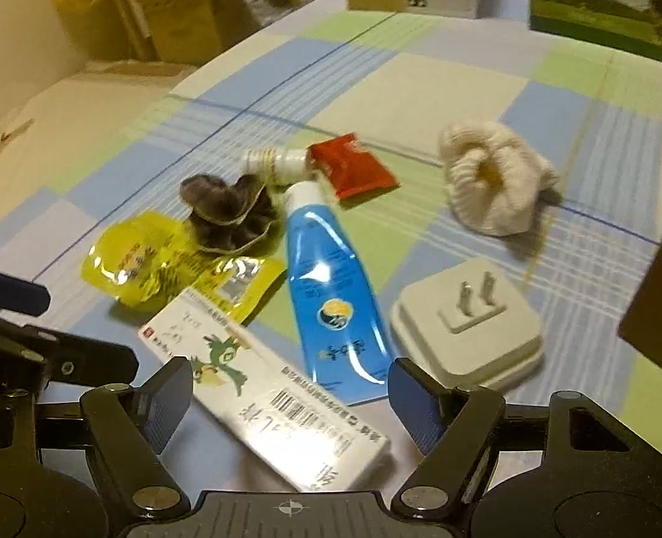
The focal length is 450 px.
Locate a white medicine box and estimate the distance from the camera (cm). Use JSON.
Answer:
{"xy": [266, 395], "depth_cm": 18.3}

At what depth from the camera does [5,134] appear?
3.849 ft

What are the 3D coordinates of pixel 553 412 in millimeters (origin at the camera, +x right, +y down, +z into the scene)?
(45, 29, 80)

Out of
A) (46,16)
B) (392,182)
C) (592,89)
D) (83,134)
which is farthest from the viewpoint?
(46,16)

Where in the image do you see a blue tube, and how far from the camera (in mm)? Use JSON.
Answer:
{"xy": [330, 293], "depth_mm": 244}

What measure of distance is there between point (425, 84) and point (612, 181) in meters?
0.200

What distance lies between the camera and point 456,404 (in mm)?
99

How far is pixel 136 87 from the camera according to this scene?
3.873 ft

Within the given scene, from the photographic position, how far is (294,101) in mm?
416

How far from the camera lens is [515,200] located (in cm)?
23.4

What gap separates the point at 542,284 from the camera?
0.244m

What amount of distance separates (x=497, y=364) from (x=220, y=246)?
171 millimetres

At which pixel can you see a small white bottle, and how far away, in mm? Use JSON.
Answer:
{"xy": [275, 160], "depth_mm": 312}

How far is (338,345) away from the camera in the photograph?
22.7cm

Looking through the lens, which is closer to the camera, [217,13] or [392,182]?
[392,182]

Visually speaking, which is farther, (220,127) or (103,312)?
(220,127)

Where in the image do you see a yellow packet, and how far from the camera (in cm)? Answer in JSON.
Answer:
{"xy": [150, 268], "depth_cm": 25.5}

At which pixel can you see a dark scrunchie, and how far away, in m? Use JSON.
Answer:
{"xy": [229, 206], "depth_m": 0.269}

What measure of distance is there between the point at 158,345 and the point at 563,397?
0.580ft

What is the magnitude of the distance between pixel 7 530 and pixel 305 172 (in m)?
0.291

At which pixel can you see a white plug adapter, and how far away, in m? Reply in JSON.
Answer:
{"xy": [467, 329], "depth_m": 0.197}

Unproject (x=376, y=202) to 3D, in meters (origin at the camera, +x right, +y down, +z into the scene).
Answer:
(0.031, -0.045, 0.306)

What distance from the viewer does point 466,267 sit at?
8.72 inches
